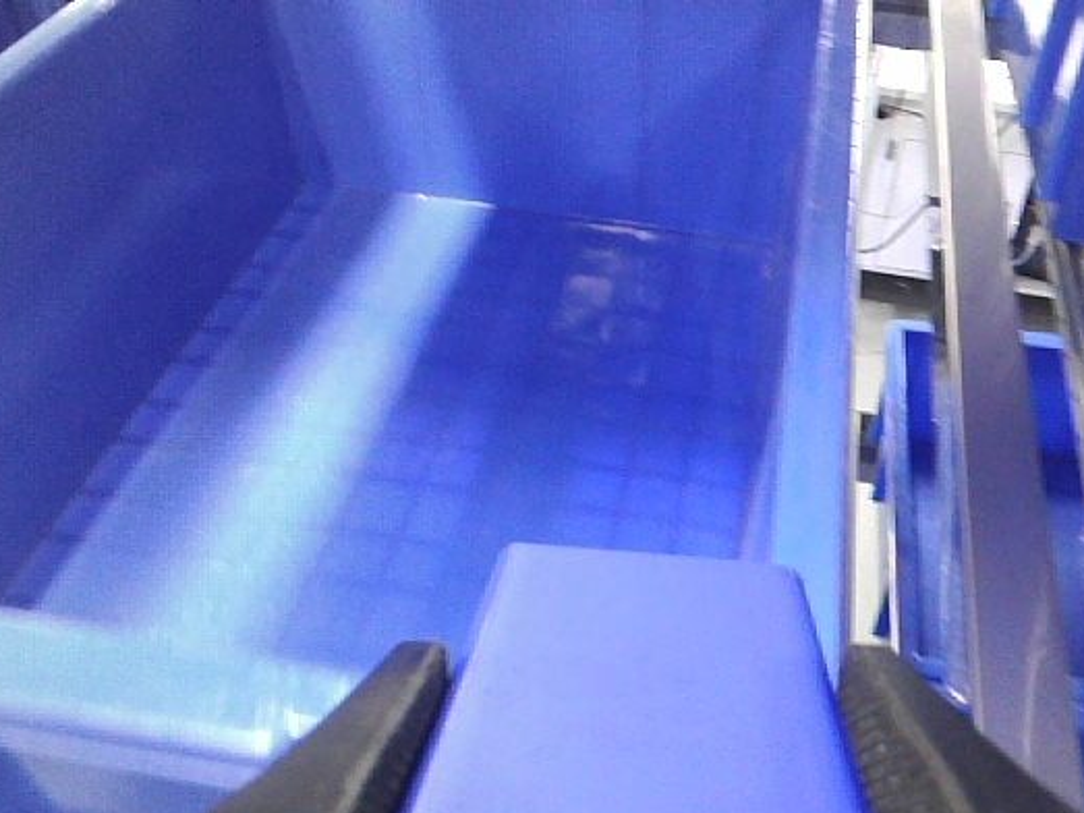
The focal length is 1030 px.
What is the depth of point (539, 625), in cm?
11.8
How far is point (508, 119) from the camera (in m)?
0.620
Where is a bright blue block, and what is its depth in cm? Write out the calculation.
Position in the image: (639, 768)
Edge pixels: (423, 769), (852, 769)
Apparent size = 852 - 423 = 429 px
Physical size ≈ 3.9 cm
Depth = focal length × physical size / apparent size = 1030 × 3.9 / 429 = 9.4 cm
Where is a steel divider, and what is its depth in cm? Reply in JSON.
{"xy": [979, 415], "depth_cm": 52.1}
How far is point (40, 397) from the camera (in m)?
0.454
